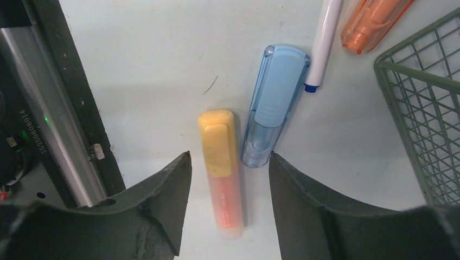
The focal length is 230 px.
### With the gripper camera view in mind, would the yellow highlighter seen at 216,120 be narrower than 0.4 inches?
No

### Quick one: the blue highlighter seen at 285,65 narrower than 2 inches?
Yes

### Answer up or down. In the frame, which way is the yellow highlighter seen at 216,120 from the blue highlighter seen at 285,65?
Down

